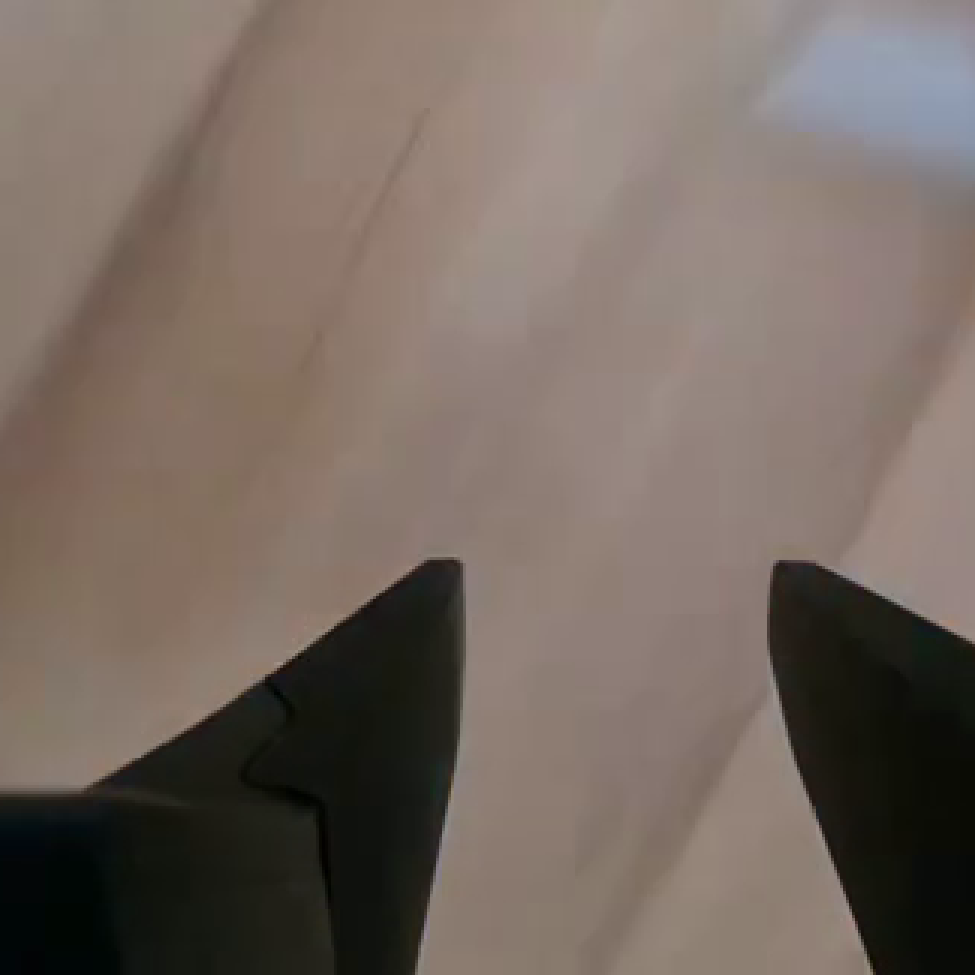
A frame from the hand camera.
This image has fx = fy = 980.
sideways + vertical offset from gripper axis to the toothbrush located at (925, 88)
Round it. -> You'd move 7 centimeters right and 6 centimeters up.
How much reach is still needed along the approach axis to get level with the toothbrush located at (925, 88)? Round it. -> The toothbrush located at (925, 88): 11 centimeters.
